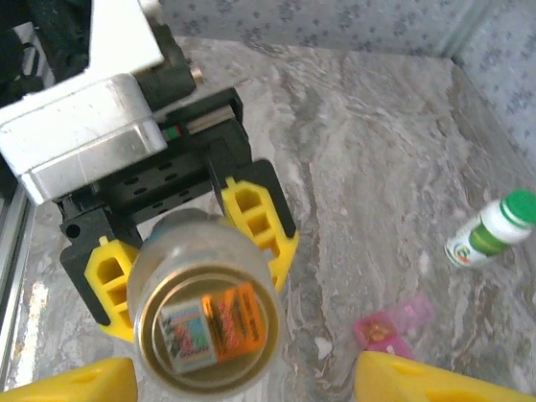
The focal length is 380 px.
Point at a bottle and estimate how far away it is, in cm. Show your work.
Pixel: (505, 221)
Edge pixels: (482, 209), (506, 249)
Apparent size = √((506 - 482)² + (249 - 209)²) = 47 px
Physical size ≈ 5.0 cm
Distance = focal length × physical size / apparent size = 380 × 5.0 / 47 = 40.4 cm
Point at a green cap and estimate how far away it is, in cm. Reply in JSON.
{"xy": [523, 203], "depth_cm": 38.4}
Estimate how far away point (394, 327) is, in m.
0.38
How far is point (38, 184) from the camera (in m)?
0.10
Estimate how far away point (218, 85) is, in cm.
56.8
